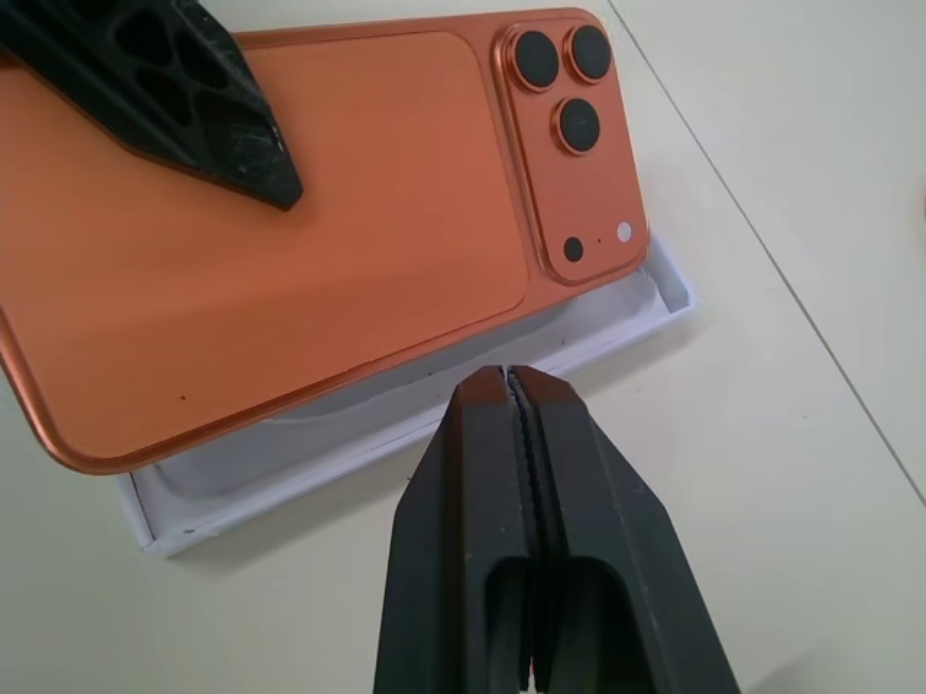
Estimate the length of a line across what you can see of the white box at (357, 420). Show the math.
True size ≈ 20.5 cm
Endpoints: (129, 523), (682, 275)
Apparent size = √((682 - 129)² + (523 - 275)²) = 606 px
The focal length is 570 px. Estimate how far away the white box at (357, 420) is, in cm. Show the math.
Depth = focal length × true size / apparent size = 570 × 20.5 / 606 = 19.3 cm
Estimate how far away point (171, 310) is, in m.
0.11
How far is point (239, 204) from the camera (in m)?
0.12
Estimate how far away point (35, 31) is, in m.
0.10
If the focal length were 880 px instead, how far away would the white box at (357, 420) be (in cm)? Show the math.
Depth = focal length × true size / apparent size = 880 × 20.5 / 606 = 29.8 cm
